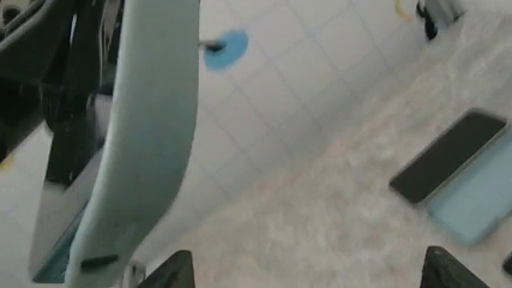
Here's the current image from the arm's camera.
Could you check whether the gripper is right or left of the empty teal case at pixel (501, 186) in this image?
left

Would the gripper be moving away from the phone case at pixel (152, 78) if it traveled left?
no

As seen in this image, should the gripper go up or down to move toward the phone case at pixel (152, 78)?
up

